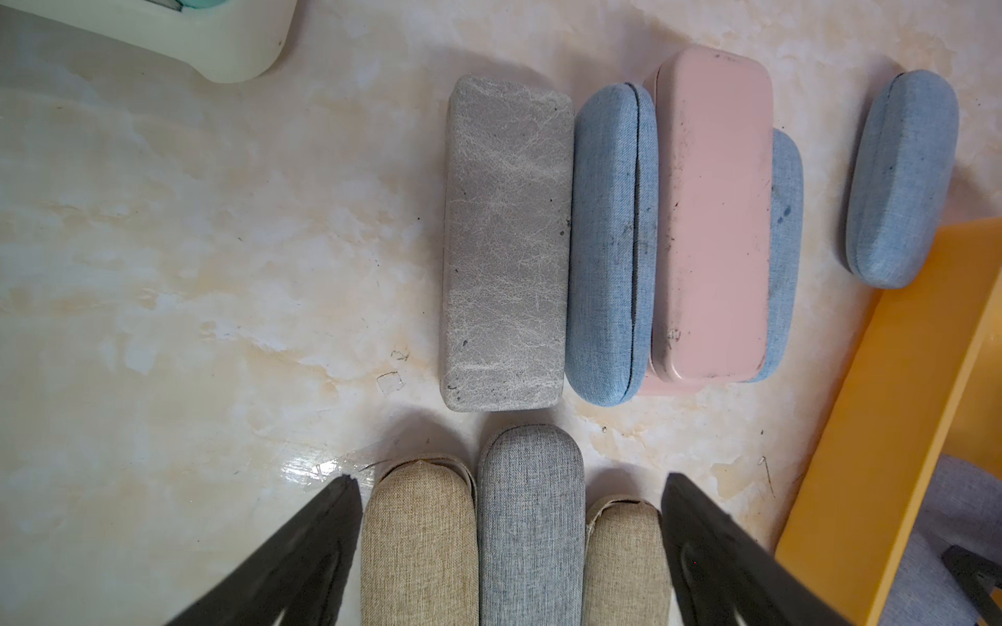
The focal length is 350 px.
Question: To slip past the pink case at 711,87 without contact, should the gripper travel along the left or right part of the frame?
Answer: left

Question: Pulling the pink case at 711,87 to centre it in the picture: is the leading edge its left or right side?
Answer: left

